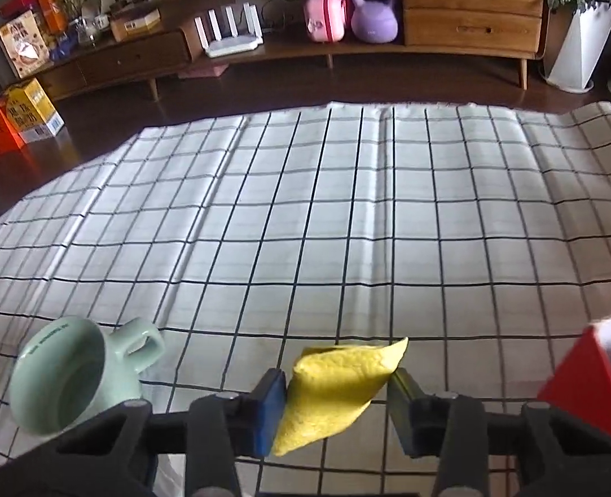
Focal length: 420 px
Q1. Give the pixel coordinates of a mug. If something is missing from the image, reply "N/A".
A1. (x=70, y=379)

Q2. What's the distance between the spot at pixel (x=549, y=115) and the spot at pixel (x=563, y=130)? Spell it out.
A2. three centimetres

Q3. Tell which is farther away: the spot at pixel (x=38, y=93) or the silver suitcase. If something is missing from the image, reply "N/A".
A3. N/A

Q4. closer to camera: the spot at pixel (x=210, y=111) or the wooden sideboard at (x=471, y=8)? If something is missing from the image, reply "N/A".
A4. the wooden sideboard at (x=471, y=8)

Q5. What's the camera-distance offset of the spot at pixel (x=46, y=88) beyond the spot at pixel (x=126, y=262)? Spell it out.
A5. one hundred thirty-two centimetres

